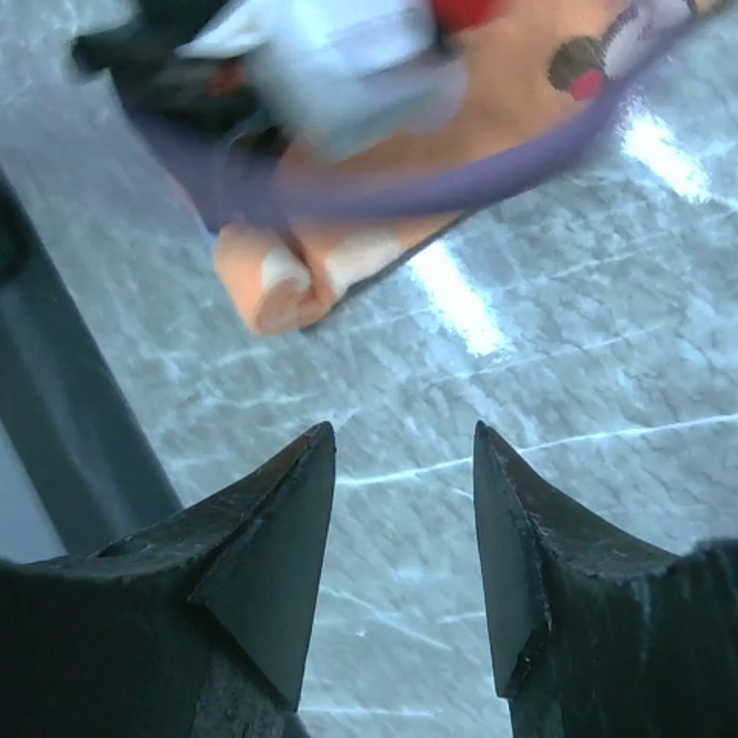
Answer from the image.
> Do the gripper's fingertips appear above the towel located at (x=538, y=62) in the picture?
No.
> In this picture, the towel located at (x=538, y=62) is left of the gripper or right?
Right.
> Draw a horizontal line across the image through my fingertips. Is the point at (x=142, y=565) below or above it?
Below.
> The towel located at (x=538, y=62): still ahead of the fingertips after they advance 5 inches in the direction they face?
Yes.
